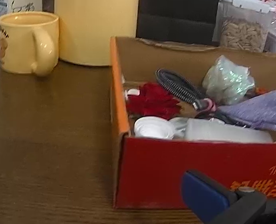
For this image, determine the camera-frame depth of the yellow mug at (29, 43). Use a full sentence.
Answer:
Along the camera's viewing axis, the yellow mug at (29, 43) is 393 mm out.
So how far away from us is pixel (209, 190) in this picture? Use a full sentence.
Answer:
Along the camera's viewing axis, pixel (209, 190) is 117 mm out.
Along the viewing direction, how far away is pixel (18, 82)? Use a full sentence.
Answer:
The distance from the camera to pixel (18, 82) is 394 mm.
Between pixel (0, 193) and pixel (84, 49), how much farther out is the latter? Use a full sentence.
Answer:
The camera's distance to pixel (84, 49) is greater than its distance to pixel (0, 193) by 234 mm.
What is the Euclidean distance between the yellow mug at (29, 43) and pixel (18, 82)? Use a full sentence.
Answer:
Measured point to point, the yellow mug at (29, 43) and pixel (18, 82) are 58 mm apart.
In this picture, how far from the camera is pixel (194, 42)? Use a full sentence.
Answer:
The camera's distance to pixel (194, 42) comes out to 599 mm.
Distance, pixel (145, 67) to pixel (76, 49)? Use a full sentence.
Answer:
Pixel (145, 67) and pixel (76, 49) are 123 mm apart.
